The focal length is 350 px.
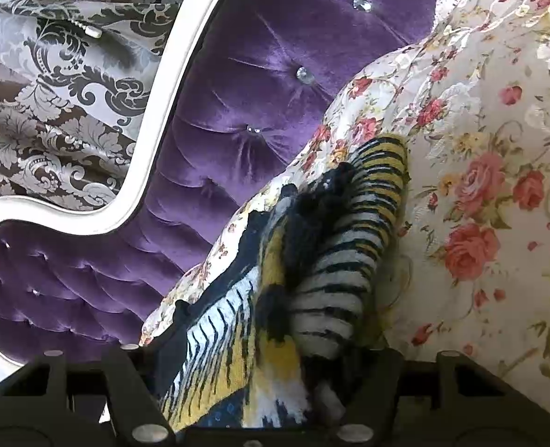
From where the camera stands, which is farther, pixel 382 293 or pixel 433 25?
pixel 433 25

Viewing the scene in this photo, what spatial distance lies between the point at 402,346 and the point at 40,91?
20.60 inches

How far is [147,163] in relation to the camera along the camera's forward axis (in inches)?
18.17

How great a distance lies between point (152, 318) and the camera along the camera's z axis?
1.787ft

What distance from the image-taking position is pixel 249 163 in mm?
383

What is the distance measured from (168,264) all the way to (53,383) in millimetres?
507

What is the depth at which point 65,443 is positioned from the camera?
4.3 centimetres

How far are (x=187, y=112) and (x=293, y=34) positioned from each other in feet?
0.495

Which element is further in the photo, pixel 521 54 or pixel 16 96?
pixel 16 96

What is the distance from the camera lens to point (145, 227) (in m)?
0.521

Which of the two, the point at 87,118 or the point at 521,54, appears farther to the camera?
the point at 87,118

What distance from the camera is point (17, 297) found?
0.622 metres

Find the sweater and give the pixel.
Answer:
[325,280]

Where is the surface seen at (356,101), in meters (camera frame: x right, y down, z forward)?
(0.064, -0.097, 0.260)

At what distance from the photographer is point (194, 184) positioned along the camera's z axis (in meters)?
0.428

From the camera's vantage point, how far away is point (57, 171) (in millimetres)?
509

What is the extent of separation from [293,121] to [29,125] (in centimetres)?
50.4

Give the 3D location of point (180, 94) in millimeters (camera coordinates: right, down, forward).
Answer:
(-105, -148, 370)
